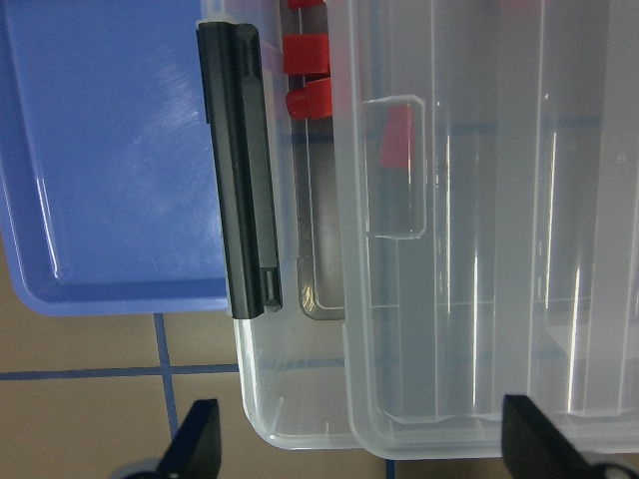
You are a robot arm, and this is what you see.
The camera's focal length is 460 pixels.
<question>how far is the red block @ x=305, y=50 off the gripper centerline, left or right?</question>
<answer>29 millimeters to the left.</answer>
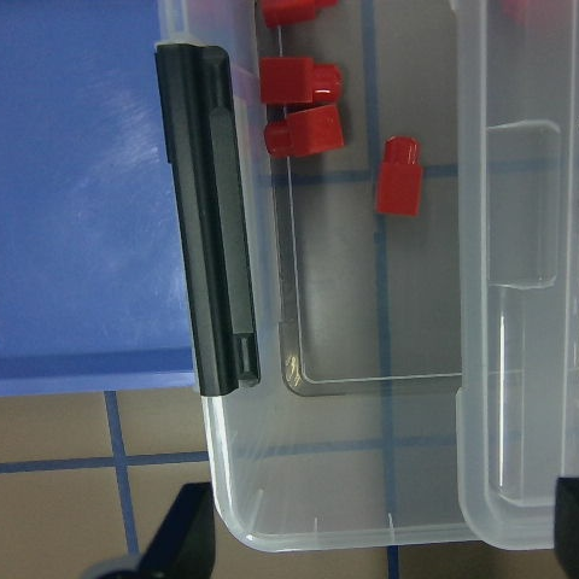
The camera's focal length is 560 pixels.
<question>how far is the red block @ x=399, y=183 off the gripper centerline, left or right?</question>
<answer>31 millimeters to the right.</answer>
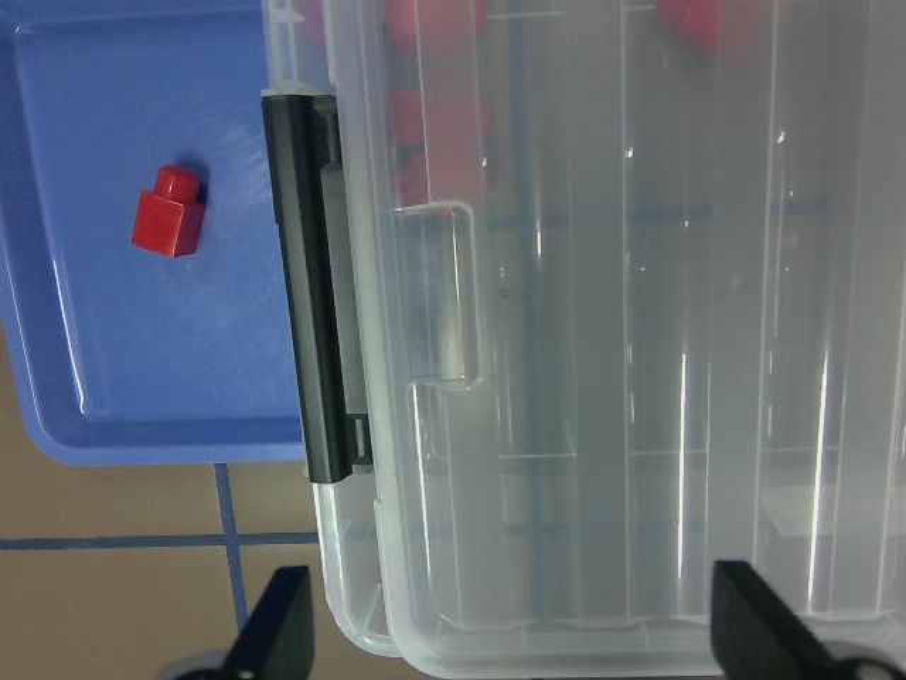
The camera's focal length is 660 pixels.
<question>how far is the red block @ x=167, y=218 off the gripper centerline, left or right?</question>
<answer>205 millimeters to the left.</answer>
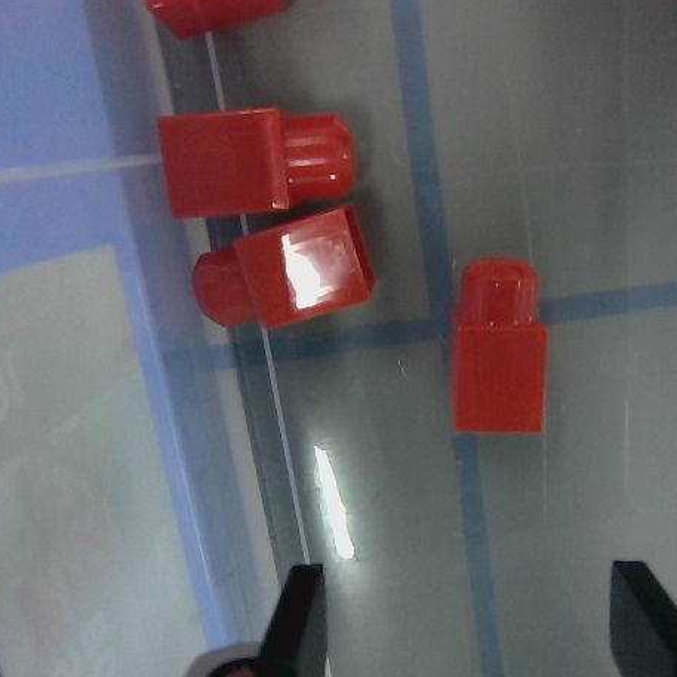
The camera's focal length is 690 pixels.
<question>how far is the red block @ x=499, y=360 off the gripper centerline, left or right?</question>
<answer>16 millimeters to the right.</answer>
